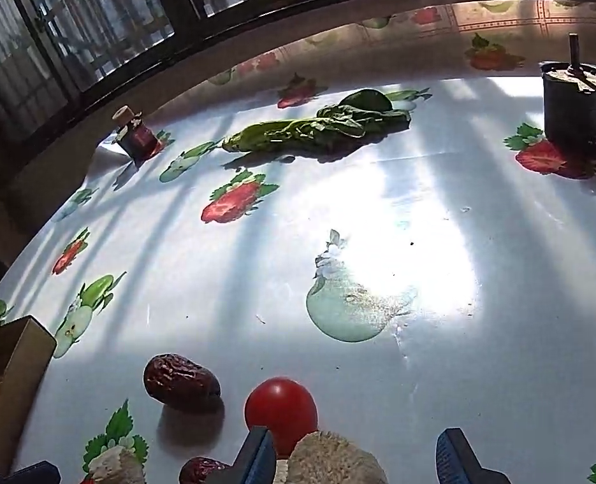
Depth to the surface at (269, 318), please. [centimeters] 21.4 cm
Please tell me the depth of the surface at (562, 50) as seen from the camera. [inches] 15.4 in
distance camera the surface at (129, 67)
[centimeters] 136.6 cm
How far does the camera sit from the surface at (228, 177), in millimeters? 391 mm
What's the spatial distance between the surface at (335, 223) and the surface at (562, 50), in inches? 16.7 in
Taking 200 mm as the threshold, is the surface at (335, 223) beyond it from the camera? Yep
